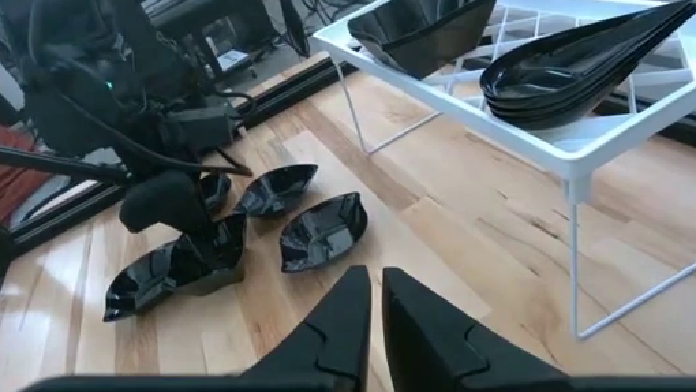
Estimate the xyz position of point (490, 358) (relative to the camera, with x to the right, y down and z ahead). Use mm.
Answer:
(20, 23, 62)

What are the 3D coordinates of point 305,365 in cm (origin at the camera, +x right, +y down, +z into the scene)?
(-0.6, 2.3, 5.9)

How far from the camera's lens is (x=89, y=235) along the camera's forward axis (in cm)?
63.6

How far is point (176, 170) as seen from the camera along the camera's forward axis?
395 millimetres

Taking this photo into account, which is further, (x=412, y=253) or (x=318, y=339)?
(x=412, y=253)

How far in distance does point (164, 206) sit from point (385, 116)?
1.029ft

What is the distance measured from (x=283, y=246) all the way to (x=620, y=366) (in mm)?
282

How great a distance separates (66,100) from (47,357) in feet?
0.97

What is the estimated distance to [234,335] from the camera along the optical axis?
378mm

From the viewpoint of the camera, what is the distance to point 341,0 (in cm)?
380.0

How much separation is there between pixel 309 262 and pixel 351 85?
0.38 m

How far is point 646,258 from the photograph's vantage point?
0.31 metres

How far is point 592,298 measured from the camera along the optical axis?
0.981 ft

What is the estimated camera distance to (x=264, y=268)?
43.9cm

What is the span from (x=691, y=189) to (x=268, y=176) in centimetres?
40.5

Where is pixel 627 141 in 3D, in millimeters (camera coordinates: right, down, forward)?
(121, -23, 195)

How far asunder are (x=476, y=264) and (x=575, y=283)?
0.09m

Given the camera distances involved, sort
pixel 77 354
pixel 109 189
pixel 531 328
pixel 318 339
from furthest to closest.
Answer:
pixel 109 189
pixel 77 354
pixel 531 328
pixel 318 339

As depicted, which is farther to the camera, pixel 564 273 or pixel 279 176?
pixel 279 176

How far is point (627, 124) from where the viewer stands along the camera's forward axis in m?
0.19

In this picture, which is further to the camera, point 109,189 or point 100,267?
point 109,189

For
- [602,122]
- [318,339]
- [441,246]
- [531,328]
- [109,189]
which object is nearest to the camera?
[318,339]

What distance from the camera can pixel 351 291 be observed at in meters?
0.09
